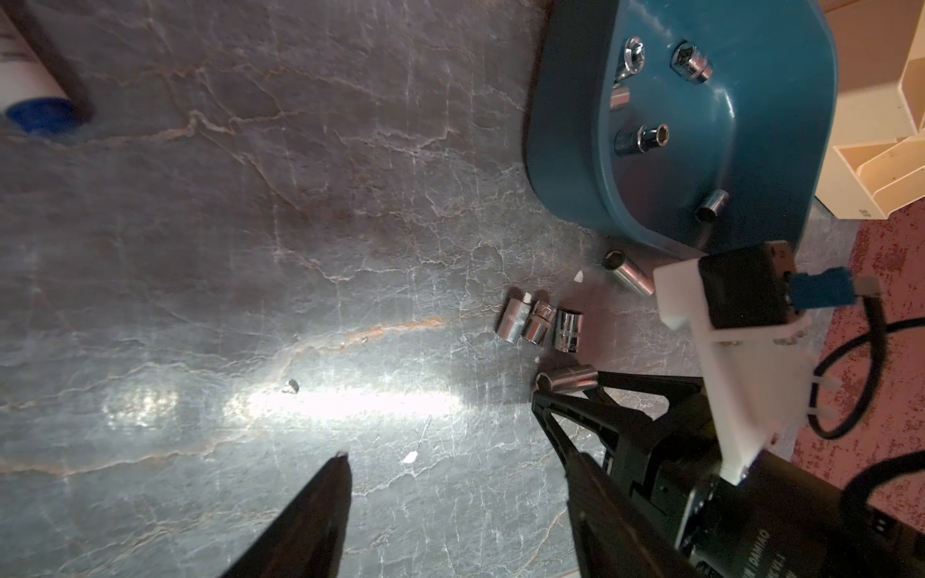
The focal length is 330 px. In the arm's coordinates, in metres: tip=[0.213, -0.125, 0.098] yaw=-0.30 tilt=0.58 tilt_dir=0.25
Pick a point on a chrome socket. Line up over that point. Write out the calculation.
Chrome socket: at (570, 376)
Going straight down, the gripper lands at: (376, 361)
Error right in the picture ~ 0.130 m
Error up in the picture ~ -0.032 m
Picture right, in the arm's axes = (cos(yaw), sin(yaw)) = (cos(-0.30), sin(-0.30)) = (0.955, -0.296)
Picture up, in the arm's axes = (-sin(yaw), cos(yaw)) = (0.296, 0.955)
Move = error right * picture right + error up * picture up = 0.130 * (0.955, -0.296) + (-0.032) * (0.296, 0.955) = (0.115, -0.069) m
Target = tip + move = (0.213, -0.125) + (0.115, -0.069) = (0.328, -0.194) m
Distance to move = sqrt(0.115**2 + (-0.069)**2) = 0.134 m
Lined up to begin with (within 0.02 m)? 0.134 >= 0.02, so no
